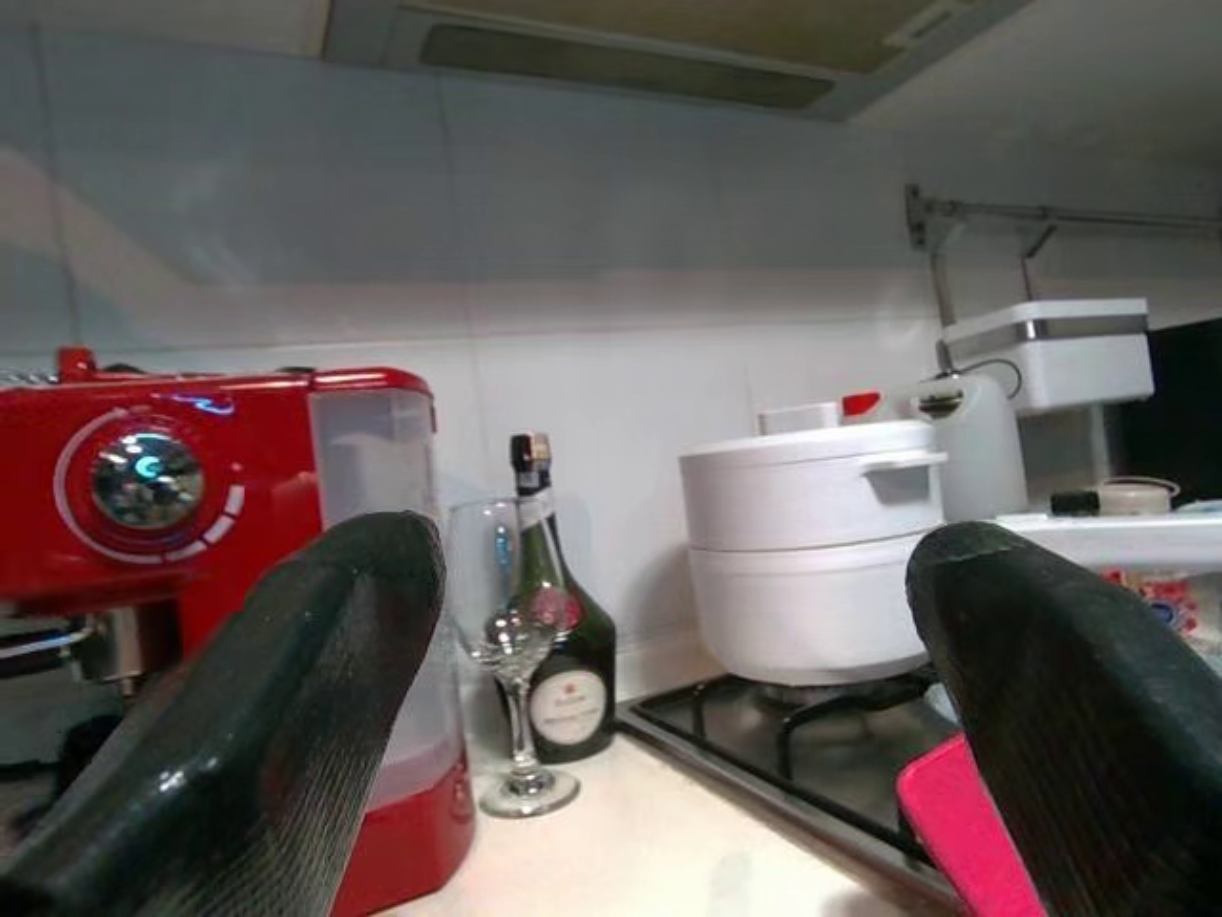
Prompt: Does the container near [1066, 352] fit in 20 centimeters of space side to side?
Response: Yes

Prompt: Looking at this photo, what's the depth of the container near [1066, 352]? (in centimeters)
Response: 86 centimeters

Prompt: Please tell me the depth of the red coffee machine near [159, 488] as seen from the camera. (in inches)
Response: 14 inches

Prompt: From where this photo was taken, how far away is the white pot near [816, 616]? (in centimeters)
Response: 52 centimeters

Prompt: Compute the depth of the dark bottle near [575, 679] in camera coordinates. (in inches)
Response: 22 inches

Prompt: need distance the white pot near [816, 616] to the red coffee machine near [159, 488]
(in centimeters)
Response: 39 centimeters

